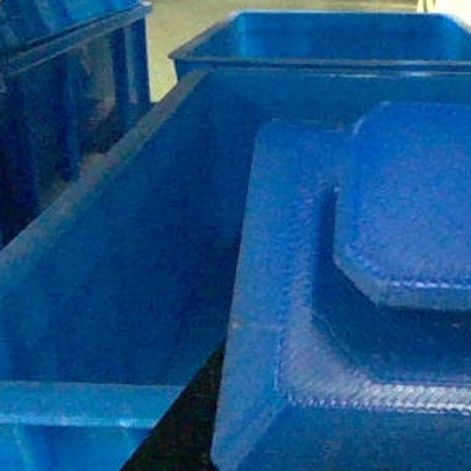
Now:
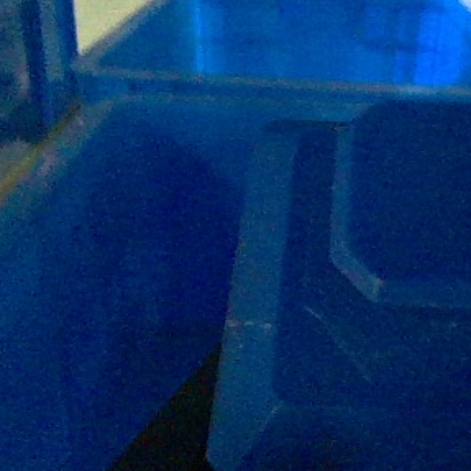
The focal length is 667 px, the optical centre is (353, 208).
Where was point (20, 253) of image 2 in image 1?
[169, 130]
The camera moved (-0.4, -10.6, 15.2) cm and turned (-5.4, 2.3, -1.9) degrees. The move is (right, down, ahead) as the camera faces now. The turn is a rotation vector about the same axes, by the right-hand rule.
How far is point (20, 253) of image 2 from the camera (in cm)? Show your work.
Match in image 1: (169, 130)
Lens distortion: small
Corrected for the turn = (169, 130) rotated by (5.4, -2.3, 1.9) degrees = (140, 57)
Parallax in y = 57 - 253 = -196 px
Pixels from centre = 57 - 208 = -151 px
Depth = (focal length * move down - pixels from centre * move ahead) / parallax = (667 * (-10.6) - (-151) * 15.2) / (-196) = (-7070.2 - (-2295.2)) / (-196) = -4775 / (-196) = 24.4 cm
